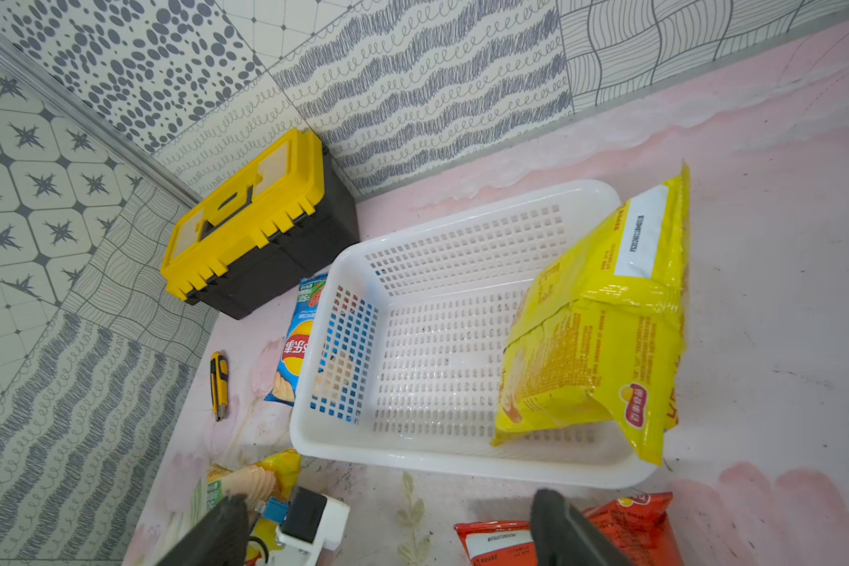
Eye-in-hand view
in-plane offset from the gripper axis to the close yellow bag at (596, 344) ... 12.6 cm right / 2.5 cm down
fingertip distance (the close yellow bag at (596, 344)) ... 17.6 cm
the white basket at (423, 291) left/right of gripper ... right
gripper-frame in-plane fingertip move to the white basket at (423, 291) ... 5.2 cm right / 12.3 cm down
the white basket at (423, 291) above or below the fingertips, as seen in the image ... above
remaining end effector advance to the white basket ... 41.6 cm
